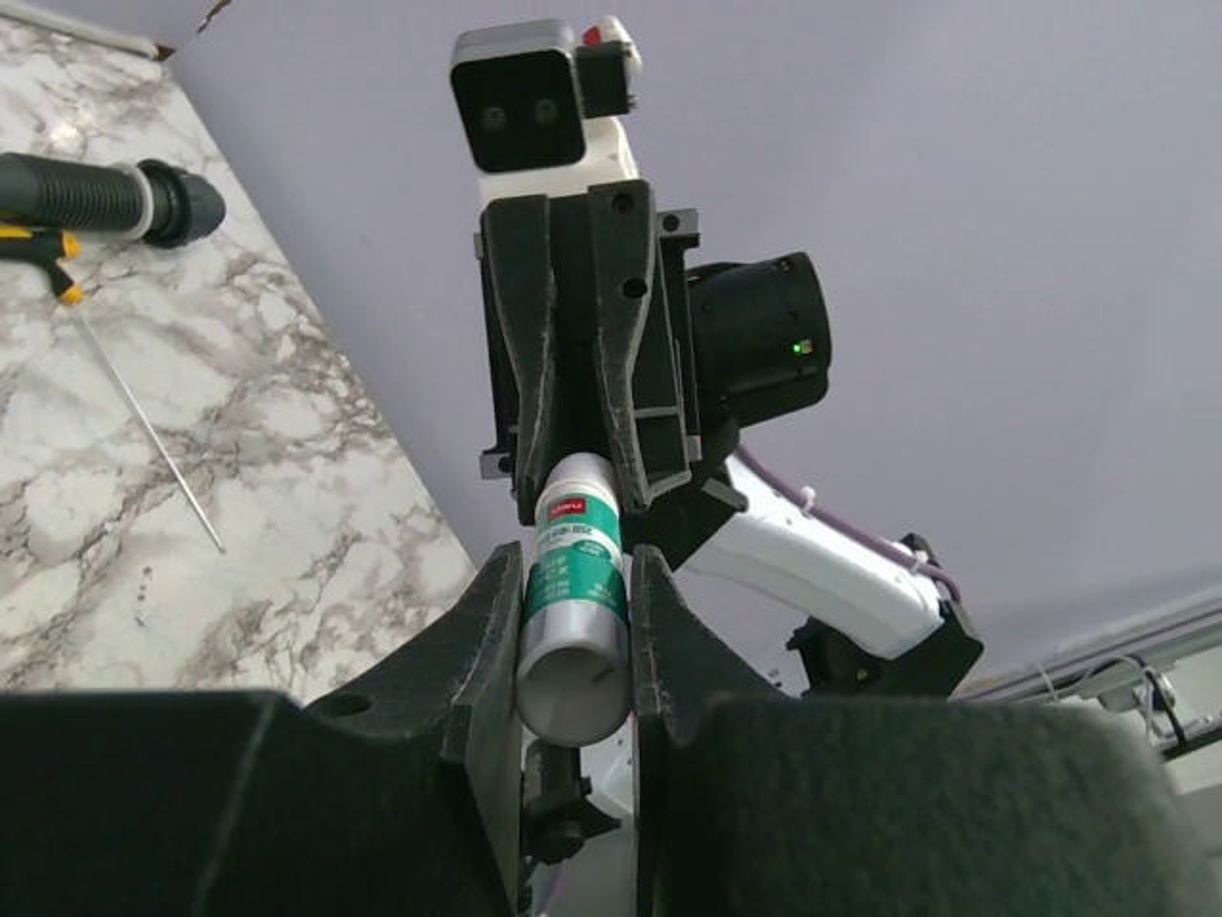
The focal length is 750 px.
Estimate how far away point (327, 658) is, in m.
0.603
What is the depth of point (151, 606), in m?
0.481
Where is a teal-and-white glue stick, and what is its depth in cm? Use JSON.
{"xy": [575, 682], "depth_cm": 8.2}
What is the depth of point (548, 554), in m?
0.140
